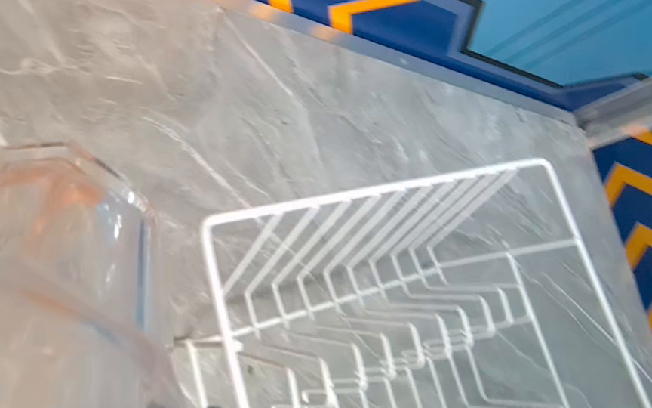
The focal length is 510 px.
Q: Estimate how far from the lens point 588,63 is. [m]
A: 0.749
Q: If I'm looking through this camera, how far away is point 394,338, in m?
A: 0.469
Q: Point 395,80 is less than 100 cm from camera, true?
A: yep
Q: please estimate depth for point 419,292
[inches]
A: 19.9
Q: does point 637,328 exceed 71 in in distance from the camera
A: nope
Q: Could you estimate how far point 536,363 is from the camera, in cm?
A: 58.6
